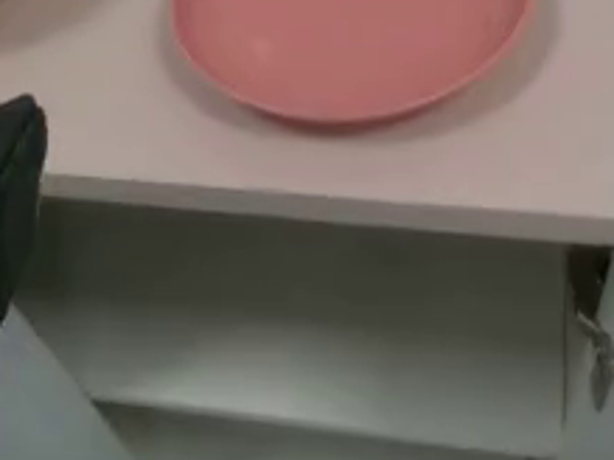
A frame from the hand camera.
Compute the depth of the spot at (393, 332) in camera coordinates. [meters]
0.733 m
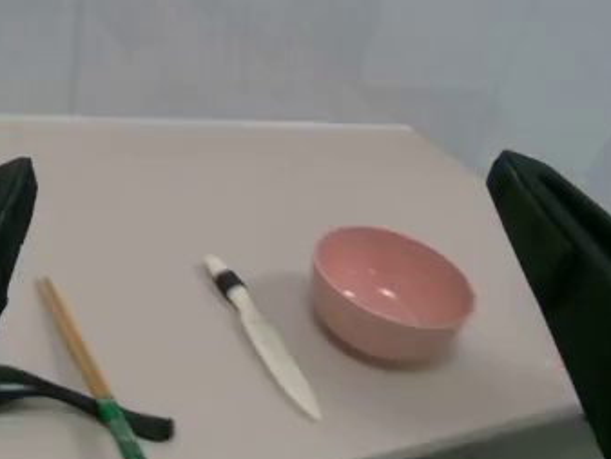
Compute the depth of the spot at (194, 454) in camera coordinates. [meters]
0.419 m
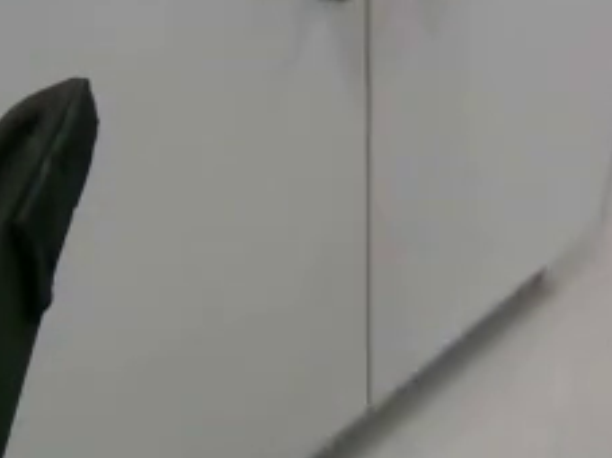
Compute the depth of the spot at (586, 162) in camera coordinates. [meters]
0.983 m
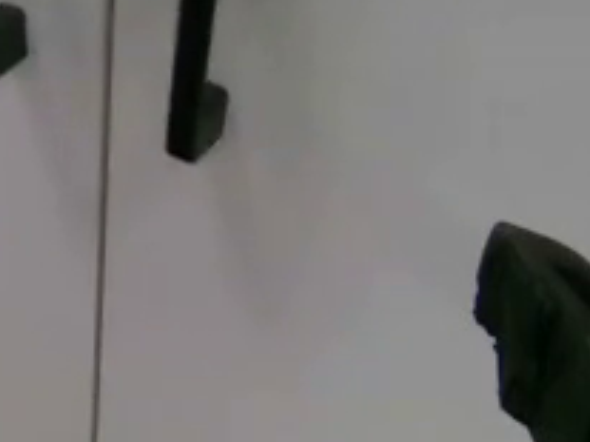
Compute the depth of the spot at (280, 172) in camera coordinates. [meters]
0.314 m
